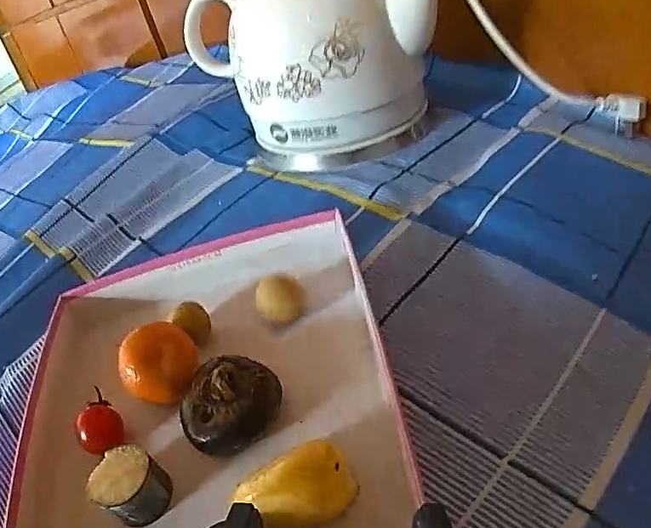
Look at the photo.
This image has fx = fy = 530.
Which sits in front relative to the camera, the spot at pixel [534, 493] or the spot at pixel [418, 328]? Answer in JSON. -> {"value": "spot at pixel [534, 493]"}
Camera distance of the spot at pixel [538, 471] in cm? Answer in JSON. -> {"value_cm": 19.4}
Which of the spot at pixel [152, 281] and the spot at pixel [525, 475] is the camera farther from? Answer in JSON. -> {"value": "spot at pixel [152, 281]"}
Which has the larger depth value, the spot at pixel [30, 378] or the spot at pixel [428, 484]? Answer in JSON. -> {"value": "spot at pixel [30, 378]"}
